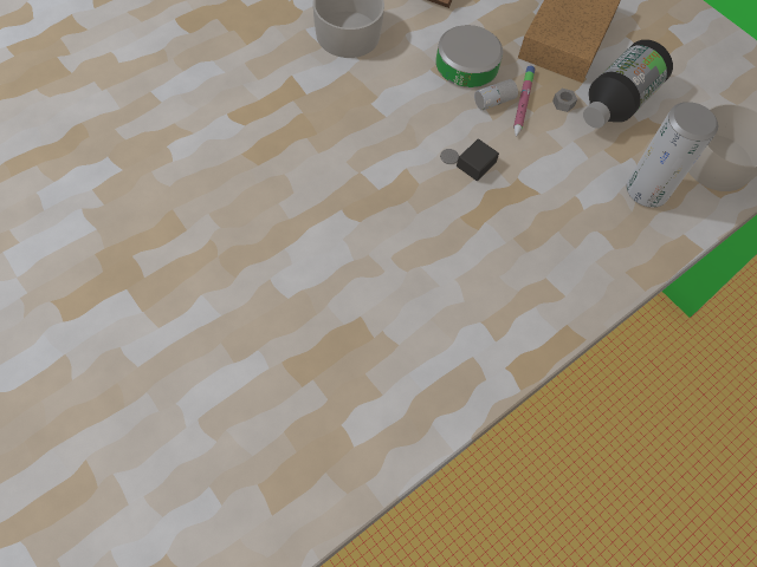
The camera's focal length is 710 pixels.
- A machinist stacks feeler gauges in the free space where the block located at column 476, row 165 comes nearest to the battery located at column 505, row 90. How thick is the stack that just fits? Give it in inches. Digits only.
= 2.3
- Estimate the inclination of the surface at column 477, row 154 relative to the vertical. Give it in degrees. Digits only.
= 90
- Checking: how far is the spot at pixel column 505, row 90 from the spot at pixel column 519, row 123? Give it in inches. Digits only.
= 1.9
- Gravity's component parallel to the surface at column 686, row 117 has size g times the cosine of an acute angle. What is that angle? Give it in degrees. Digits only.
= 90
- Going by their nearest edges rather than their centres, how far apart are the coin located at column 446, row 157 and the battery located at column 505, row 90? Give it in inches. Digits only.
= 2.9
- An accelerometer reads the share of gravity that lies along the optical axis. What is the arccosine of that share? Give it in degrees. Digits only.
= 28
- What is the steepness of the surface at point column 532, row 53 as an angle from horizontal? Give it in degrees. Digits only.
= 90
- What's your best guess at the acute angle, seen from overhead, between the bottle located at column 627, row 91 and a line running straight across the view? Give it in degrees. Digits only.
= 48
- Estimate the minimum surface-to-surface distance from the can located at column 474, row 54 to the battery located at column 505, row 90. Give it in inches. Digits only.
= 0.5
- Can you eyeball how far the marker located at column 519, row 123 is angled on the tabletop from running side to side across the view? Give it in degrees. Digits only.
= 75
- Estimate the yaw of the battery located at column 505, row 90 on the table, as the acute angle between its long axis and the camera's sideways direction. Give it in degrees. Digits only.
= 26
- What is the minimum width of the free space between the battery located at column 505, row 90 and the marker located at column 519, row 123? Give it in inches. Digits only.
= 0.2
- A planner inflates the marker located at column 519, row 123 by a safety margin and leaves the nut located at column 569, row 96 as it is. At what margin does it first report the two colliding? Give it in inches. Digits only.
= 1.2
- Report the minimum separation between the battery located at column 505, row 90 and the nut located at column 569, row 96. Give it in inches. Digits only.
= 2.0
